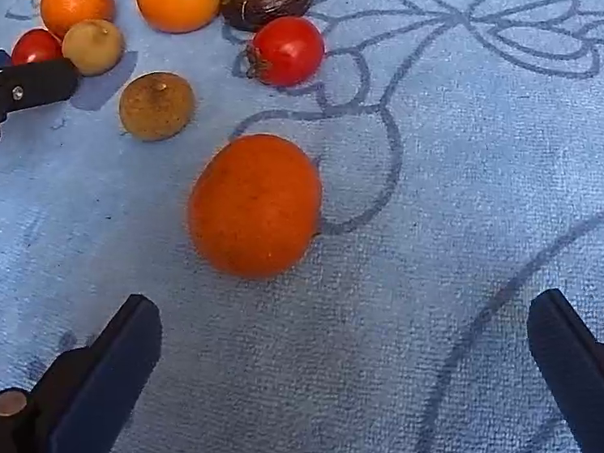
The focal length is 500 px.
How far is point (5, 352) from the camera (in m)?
0.129
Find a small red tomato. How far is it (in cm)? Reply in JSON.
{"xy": [288, 47], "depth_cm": 17.7}
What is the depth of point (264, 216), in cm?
12.4
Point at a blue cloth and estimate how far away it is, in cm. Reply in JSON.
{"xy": [589, 76], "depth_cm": 17.8}
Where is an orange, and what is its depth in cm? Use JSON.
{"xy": [256, 200], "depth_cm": 12.5}
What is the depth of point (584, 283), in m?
0.129
